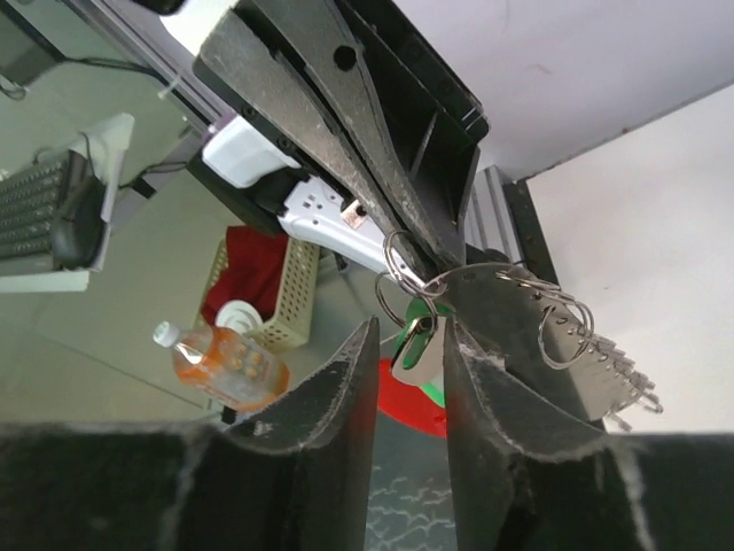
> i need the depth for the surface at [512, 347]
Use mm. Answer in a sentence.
In camera coordinates, the surface at [512, 347] has a depth of 147 mm.
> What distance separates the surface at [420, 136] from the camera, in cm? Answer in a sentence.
Relative to the camera, the surface at [420, 136] sits at a depth of 18.4 cm.
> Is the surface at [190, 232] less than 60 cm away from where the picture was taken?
Nope
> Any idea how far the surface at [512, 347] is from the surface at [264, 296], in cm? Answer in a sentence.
The distance separating the surface at [512, 347] and the surface at [264, 296] is roughly 76.2 cm.
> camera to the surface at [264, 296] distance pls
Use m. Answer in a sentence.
The surface at [264, 296] lies at roughly 0.876 m from the camera.
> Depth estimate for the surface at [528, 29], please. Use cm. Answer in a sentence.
The surface at [528, 29] has a depth from the camera of 61.7 cm.
